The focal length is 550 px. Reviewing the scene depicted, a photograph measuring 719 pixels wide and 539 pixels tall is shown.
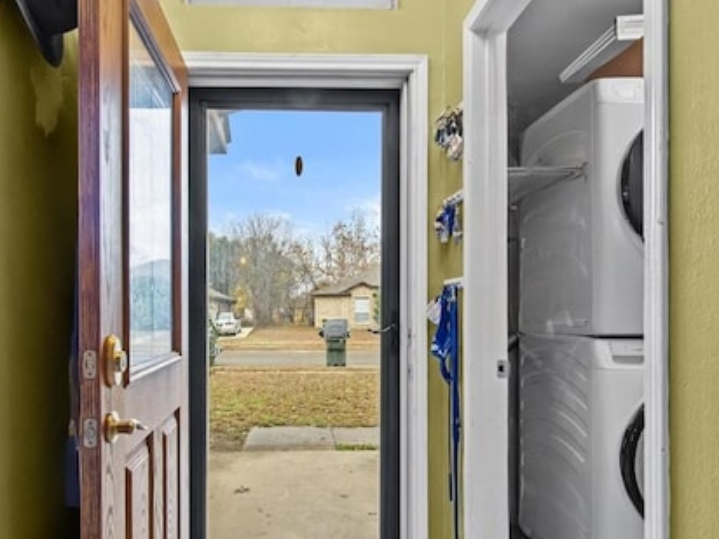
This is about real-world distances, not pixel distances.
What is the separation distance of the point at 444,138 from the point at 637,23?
71 centimetres

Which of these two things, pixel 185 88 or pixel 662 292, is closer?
pixel 662 292

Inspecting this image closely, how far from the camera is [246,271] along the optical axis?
7.76ft

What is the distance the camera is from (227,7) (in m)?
2.20

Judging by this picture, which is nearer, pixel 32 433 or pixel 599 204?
pixel 32 433

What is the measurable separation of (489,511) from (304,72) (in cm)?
178

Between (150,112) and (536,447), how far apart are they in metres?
2.20

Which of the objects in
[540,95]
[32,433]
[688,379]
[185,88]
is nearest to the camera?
[688,379]

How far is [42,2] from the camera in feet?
3.85

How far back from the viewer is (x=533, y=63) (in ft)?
9.60

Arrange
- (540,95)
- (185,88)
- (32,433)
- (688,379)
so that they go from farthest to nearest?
1. (540,95)
2. (185,88)
3. (32,433)
4. (688,379)

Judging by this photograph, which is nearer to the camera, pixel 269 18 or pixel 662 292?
pixel 662 292

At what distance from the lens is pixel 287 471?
236cm

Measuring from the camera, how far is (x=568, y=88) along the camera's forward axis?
10.4ft

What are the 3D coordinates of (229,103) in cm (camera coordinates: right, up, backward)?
(-56, 70, -234)

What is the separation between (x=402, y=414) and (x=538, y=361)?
0.76 metres

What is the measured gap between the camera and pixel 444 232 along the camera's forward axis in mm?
2147

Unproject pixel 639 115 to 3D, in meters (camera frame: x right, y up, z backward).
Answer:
(1.06, 0.58, -2.30)

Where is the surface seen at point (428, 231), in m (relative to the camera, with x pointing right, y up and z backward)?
(0.26, 0.15, -2.26)

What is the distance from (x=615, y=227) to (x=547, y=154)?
0.53 meters

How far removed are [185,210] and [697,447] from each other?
5.61 feet

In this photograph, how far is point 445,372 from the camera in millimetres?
2099

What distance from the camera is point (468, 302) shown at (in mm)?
1948
